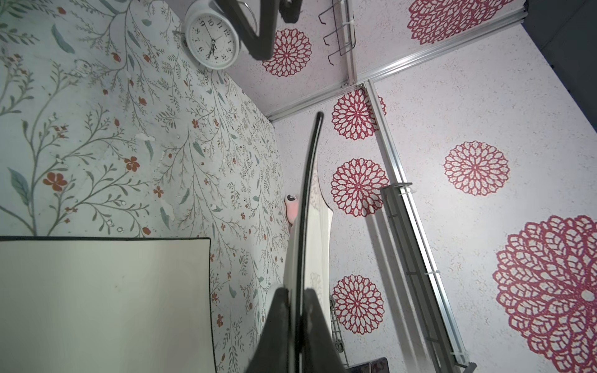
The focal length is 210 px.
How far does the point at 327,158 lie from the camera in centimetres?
84.4

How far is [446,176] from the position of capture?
0.69 meters

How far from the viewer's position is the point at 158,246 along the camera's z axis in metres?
0.26

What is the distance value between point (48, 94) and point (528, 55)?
1.16m

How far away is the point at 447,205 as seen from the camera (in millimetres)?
677

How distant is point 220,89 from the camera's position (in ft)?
1.77

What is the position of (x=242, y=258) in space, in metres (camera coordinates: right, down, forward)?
(-0.112, 0.153, 0.439)

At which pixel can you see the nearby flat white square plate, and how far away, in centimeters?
(104, 303), 20.3 centimeters

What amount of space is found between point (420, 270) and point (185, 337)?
56.2 cm

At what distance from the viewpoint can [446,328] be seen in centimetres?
59.0

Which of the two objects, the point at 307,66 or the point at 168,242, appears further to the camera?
the point at 307,66

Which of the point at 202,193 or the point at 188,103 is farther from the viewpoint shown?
the point at 188,103

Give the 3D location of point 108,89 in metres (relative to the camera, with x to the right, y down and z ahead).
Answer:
(-0.238, -0.108, 0.264)

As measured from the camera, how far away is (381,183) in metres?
0.76

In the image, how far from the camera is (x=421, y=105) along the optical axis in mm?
765

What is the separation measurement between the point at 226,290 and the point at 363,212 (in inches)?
21.35

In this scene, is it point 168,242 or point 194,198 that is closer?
point 168,242

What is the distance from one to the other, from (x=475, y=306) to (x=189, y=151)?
33.22 inches
